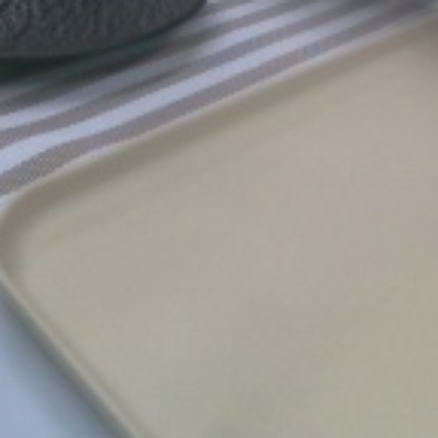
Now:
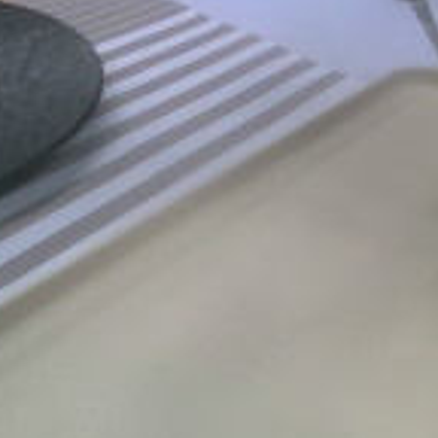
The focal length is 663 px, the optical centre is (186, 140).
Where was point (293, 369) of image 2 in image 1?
[415, 215]
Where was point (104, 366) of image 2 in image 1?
[238, 200]
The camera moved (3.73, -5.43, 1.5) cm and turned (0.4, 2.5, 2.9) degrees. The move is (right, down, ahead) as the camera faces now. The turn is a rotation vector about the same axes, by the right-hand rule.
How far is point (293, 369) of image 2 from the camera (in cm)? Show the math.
Match in image 1: (415, 215)
Lens distortion: small
Corrected for the turn = (415, 215) rotated by (-0.4, -2.5, -2.9) degrees = (387, 208)
Parallax in y = 208 − 369 = -161 px
Pixels from centre = 208 − 140 = 68 px
Depth = (focal length × move down − pixels from centre × move ahead) ÷ parallax = (663 × (-5.43) − 68 × 1.5) ÷ (-161) = (-3600.09 − 102) ÷ (-161) = -3702.09 ÷ (-161) = 23.0 cm
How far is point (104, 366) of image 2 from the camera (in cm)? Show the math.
Match in image 1: (238, 200)
Lens distortion: small
Corrected for the turn = (238, 200) rotated by (-0.4, -2.5, -2.9) degrees = (212, 203)
Parallax in y = 203 − 366 = -163 px
Pixels from centre = 203 − 140 = 63 px
Depth = (focal length × move down − pixels from centre × move ahead) ÷ parallax = (663 × (-5.43) − 63 × 1.5) ÷ (-163) = (-3600.09 − 94.5) ÷ (-163) = -3694.59 ÷ (-163) = 22.7 cm
